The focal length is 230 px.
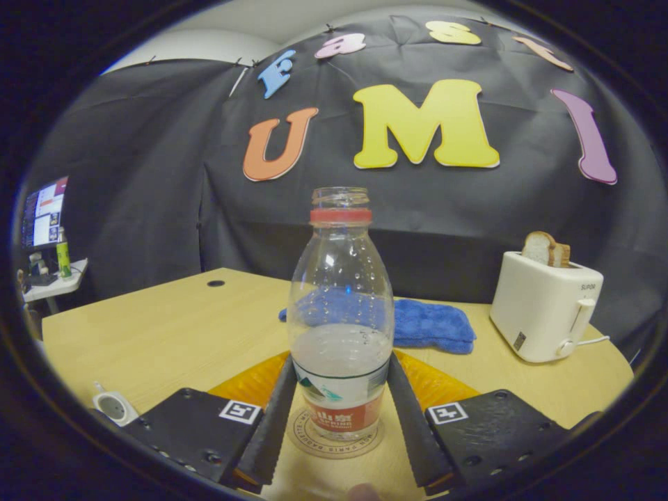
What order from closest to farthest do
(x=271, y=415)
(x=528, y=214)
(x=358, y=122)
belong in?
(x=271, y=415) → (x=528, y=214) → (x=358, y=122)

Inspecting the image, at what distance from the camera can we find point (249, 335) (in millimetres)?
343

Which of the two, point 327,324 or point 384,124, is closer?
point 327,324

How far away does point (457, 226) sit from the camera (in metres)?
0.41

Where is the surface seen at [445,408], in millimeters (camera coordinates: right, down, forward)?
(43, 71, 58)

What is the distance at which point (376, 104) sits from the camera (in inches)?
18.25

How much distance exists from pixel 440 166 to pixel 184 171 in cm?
100.6

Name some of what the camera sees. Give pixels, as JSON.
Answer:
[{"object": "water bottle", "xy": [341, 313]}]

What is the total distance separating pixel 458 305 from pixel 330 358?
1.528 feet

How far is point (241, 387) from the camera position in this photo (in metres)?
0.08

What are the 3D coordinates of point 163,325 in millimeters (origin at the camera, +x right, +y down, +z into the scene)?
(-342, 166, 320)

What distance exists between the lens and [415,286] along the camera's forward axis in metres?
0.49

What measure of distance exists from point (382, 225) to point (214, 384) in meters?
0.47

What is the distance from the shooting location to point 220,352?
27.8cm

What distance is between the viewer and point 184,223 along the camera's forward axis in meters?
0.83

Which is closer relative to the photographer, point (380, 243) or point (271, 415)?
point (271, 415)

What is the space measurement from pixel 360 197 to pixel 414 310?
36.8 cm

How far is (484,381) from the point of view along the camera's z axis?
0.20 metres
